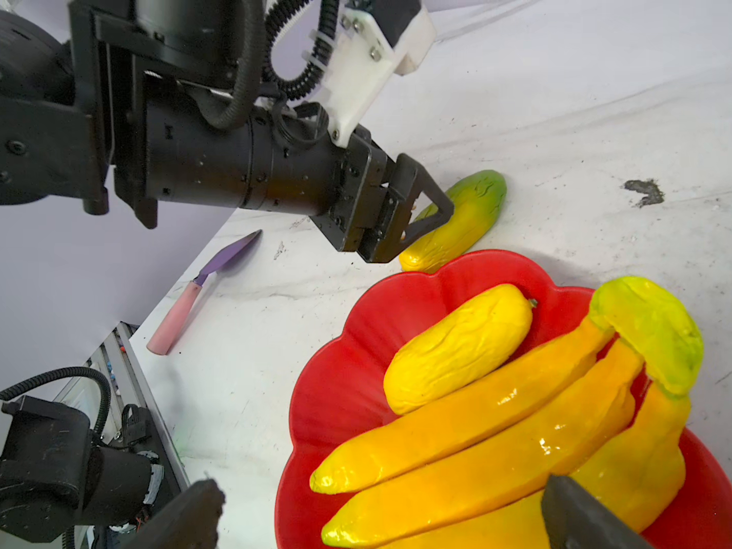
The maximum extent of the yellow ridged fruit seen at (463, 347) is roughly 116 mm.
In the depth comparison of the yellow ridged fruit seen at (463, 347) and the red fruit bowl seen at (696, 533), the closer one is the red fruit bowl.
